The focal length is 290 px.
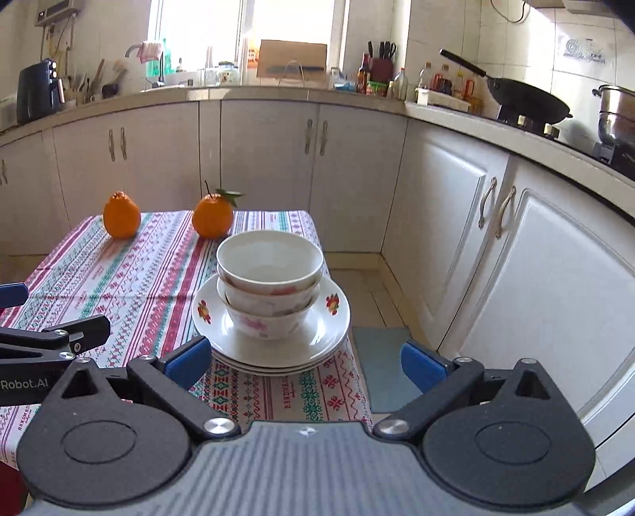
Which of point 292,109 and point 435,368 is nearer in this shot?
point 435,368

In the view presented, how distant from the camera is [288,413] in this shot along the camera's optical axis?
27.1 centimetres

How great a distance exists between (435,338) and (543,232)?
554 millimetres

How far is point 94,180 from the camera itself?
1037 millimetres

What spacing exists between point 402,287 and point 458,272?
1.352 ft

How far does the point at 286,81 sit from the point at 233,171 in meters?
0.596

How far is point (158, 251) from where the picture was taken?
490 mm

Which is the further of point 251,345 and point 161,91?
point 161,91

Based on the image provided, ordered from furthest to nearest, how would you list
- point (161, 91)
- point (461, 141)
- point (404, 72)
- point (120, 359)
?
point (404, 72), point (161, 91), point (461, 141), point (120, 359)

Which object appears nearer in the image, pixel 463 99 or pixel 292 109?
pixel 292 109

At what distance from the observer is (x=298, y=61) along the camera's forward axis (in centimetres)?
124.0

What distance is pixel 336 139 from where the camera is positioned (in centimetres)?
110.3

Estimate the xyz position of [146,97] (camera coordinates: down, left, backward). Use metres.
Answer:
(-0.671, 0.616, -0.866)

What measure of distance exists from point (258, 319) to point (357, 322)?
3.090 feet

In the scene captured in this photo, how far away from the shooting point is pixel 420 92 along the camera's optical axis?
1.052m

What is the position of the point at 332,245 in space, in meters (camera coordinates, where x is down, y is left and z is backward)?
(-0.126, -0.121, -1.395)

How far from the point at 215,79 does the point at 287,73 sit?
1.195 feet

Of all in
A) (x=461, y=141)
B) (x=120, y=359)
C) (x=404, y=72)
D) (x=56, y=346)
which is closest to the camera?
(x=56, y=346)

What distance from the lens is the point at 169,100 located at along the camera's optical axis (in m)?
0.896

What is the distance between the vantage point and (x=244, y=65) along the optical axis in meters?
1.233

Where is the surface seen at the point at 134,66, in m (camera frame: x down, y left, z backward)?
(-1.143, 0.957, -1.129)

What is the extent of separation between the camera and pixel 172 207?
118.5 centimetres

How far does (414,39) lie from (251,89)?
87.7cm
